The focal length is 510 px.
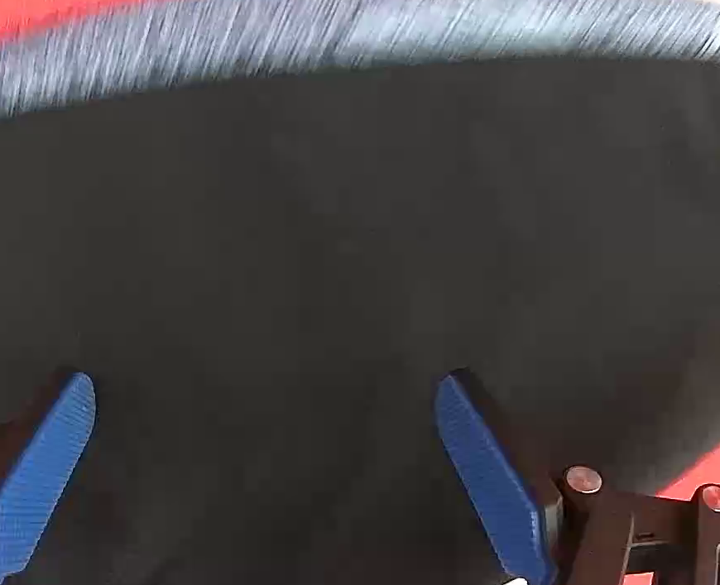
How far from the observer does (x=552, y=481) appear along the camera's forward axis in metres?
0.08

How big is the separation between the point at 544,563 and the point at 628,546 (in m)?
0.01

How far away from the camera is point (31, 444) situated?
78 mm

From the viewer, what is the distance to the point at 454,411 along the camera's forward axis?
0.362ft

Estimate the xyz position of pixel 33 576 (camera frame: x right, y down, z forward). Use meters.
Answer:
(-0.087, 0.087, 0.108)

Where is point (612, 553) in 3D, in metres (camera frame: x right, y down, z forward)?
(0.041, 0.041, 0.065)

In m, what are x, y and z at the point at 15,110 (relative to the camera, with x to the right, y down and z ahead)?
(-0.109, -0.057, 0.128)

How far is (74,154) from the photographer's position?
131mm

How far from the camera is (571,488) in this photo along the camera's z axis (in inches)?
3.24

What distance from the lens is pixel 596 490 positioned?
0.08 meters

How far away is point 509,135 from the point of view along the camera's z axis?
5.94 inches

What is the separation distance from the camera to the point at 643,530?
0.07 metres

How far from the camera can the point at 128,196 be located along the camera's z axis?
0.432 feet
